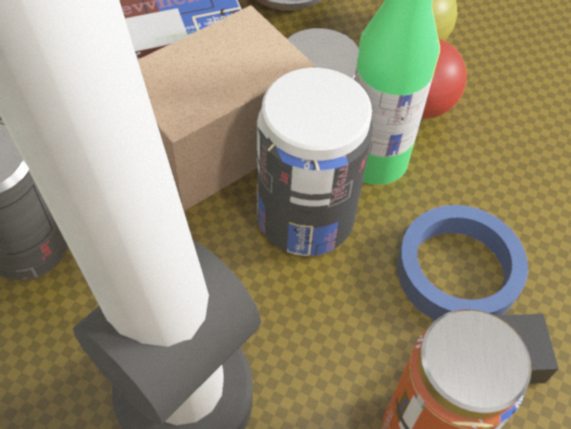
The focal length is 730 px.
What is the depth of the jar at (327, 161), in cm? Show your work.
True size ≈ 7.9 cm
Edge pixels: (258, 161), (366, 161)
Apparent size = 366 − 258 = 108 px
Distance from the camera = focal length × true size / apparent size = 730 × 7.9 / 108 = 53.4 cm
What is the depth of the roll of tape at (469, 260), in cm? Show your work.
True size ≈ 10.3 cm
Edge pixels: (397, 266), (525, 256)
Apparent size = √((525 − 397)² + (266 − 256)²) = 128 px
Distance from the camera = focal length × true size / apparent size = 730 × 10.3 / 128 = 58.7 cm
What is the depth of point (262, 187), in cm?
55.5
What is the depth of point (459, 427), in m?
0.41
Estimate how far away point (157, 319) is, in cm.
36.8
